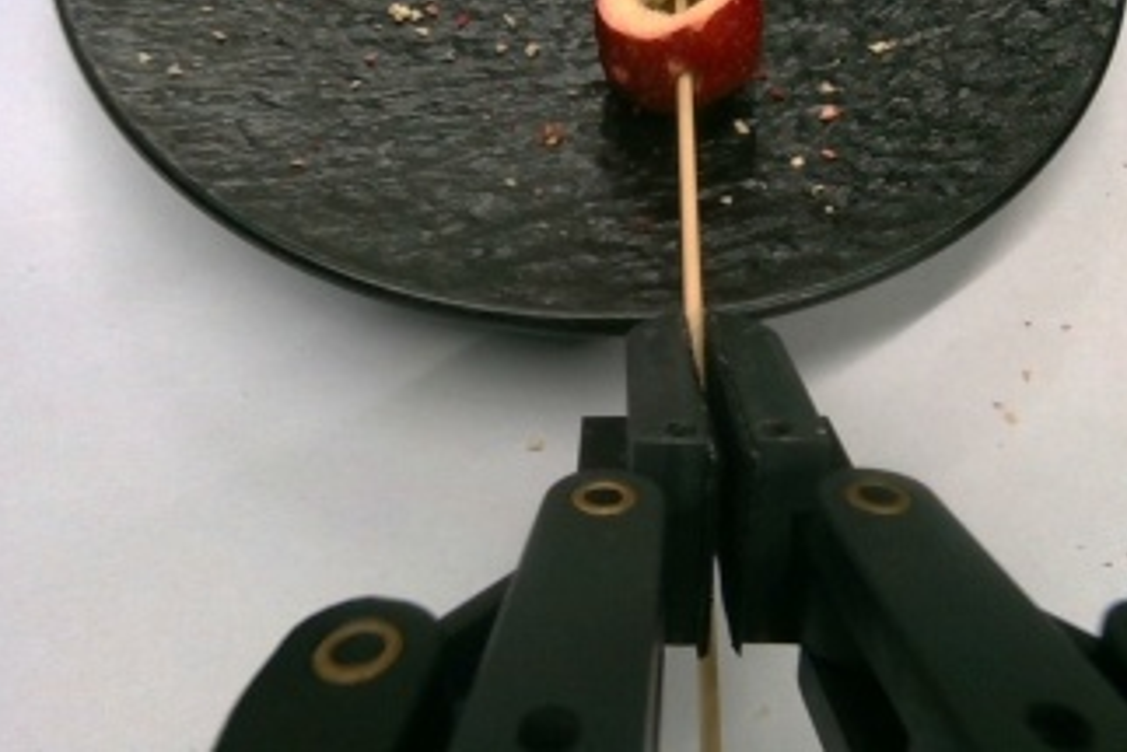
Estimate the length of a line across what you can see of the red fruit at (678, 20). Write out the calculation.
Physical size ≈ 2.9 cm
Opposite edges: (600, 35), (762, 5)
Size in pixels = √((762 - 600)² + (35 - 5)²) = 165 px
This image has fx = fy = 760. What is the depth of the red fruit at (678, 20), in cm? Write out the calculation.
Depth = focal length · physical size / size in pixels = 760 · 2.9 / 165 = 13.4 cm
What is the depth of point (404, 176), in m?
0.130
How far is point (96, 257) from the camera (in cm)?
13.9
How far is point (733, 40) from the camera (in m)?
0.133
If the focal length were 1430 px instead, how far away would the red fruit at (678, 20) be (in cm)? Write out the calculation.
Depth = focal length · physical size / size in pixels = 1430 · 2.9 / 165 = 25.1 cm
